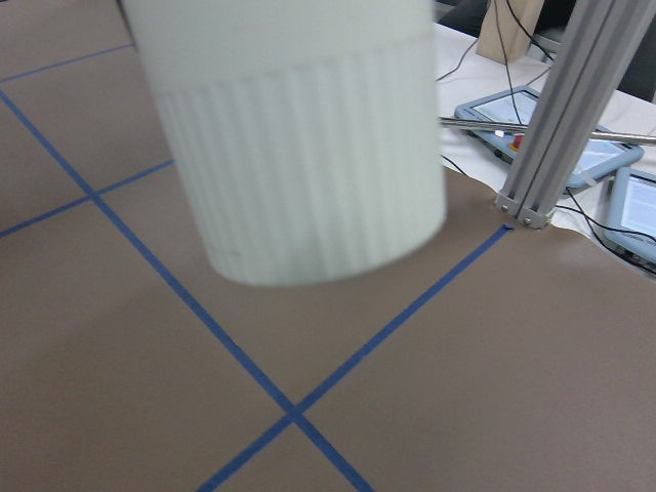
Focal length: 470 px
Prompt: How far is point column 647, row 137 from point column 119, row 449? Report lengths in millimetres. No need to be exact.
Response: Approx. 965 mm

Prompt: point column 354, row 442 vs point column 587, row 313, which is further away
Response: Point column 587, row 313

Prompt: I'm wondering how far point column 587, row 313 is from point column 459, row 426. Report lengths in millimetres. No need to be exact.
Response: Approx. 205 mm

Prompt: whats closer to the camera point column 459, row 426 or point column 647, row 137
Response: Point column 459, row 426

Prompt: What's the distance from my viewpoint to point column 65, row 138? Report lengths in millimetres. No need to be exact.
Response: Approx. 718 mm

